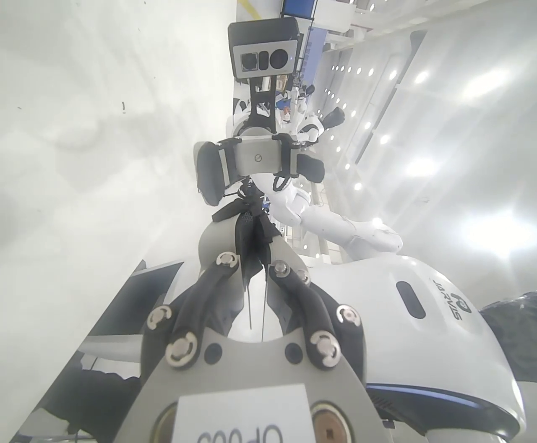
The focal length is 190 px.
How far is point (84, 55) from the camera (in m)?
0.17
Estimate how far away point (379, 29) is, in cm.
463.2
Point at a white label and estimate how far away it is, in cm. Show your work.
Location: (275, 414)
Opposite edges: (177, 413), (310, 413)
Span in pixels = 310 - 177 = 133 px
Real span ≈ 3.2 cm
Depth = focal length * real span / span in pixels = 190 * 3.2 / 133 = 4.6 cm
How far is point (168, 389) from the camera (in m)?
0.05
